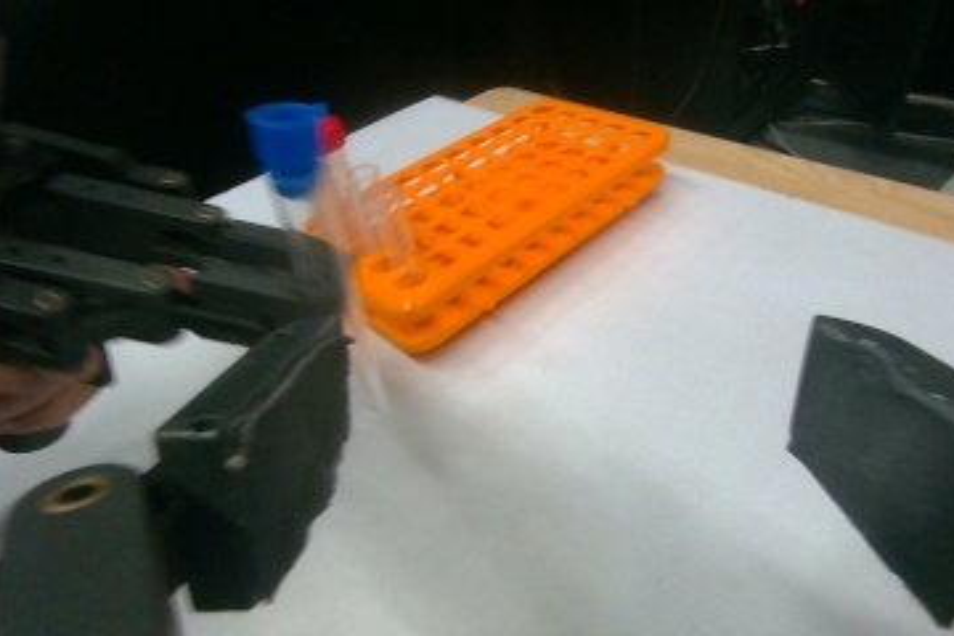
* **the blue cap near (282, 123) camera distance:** 135 mm
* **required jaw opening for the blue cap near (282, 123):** 15 mm
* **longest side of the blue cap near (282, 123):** 22 mm
